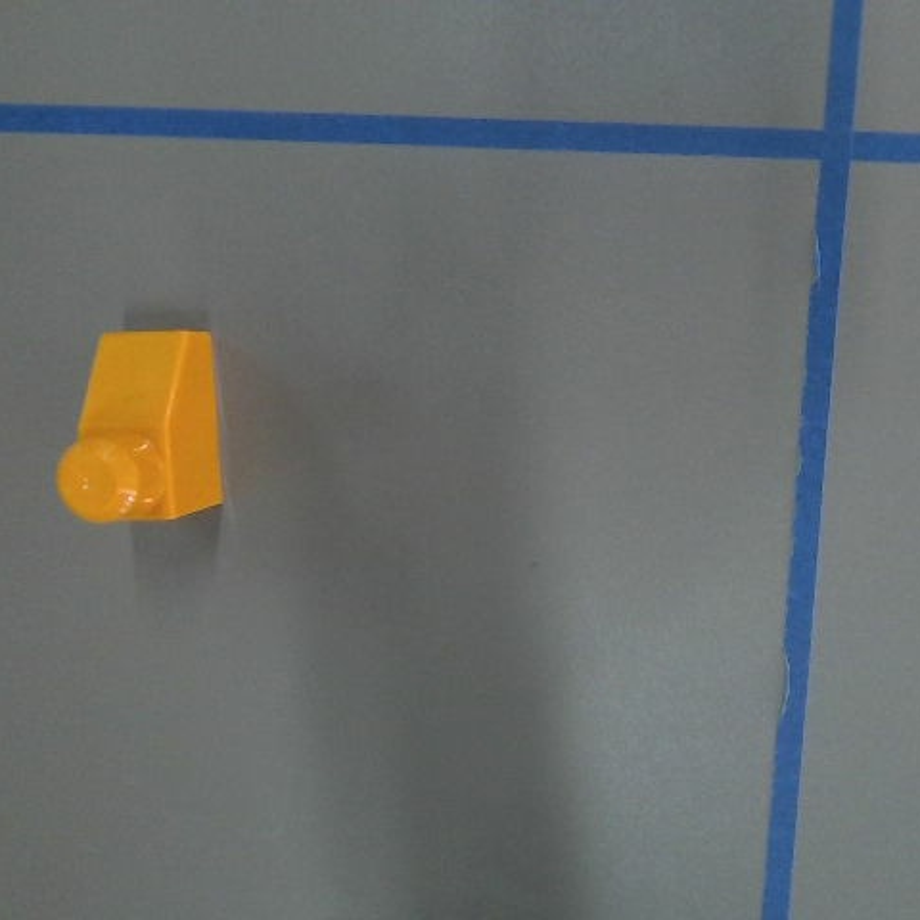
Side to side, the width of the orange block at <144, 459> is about 4 cm.
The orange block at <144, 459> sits 29 cm from the camera.
